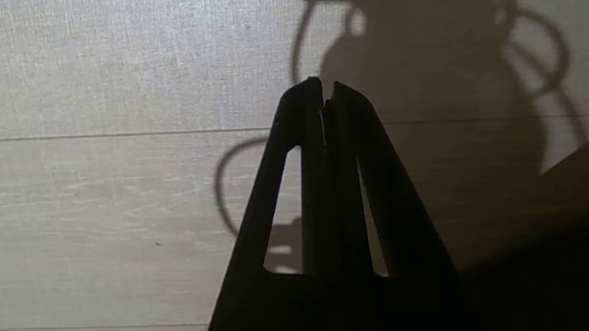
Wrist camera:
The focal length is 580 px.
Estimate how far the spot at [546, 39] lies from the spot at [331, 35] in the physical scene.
around 0.161 m

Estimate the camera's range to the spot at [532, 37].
around 0.431 m

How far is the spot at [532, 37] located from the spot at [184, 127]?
around 0.274 m

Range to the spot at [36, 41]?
around 0.424 m

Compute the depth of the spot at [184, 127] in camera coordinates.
around 0.458 m

